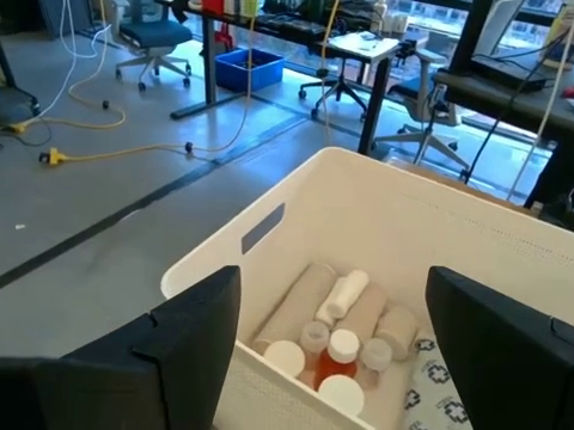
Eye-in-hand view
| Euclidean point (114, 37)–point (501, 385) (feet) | 12.6 |
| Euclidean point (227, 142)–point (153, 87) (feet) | 3.5 |
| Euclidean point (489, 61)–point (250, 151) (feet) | 5.7 |
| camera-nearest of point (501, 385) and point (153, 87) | point (501, 385) |
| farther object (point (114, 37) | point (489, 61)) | point (114, 37) |
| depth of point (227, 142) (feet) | 8.7 |
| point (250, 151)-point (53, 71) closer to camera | point (250, 151) |
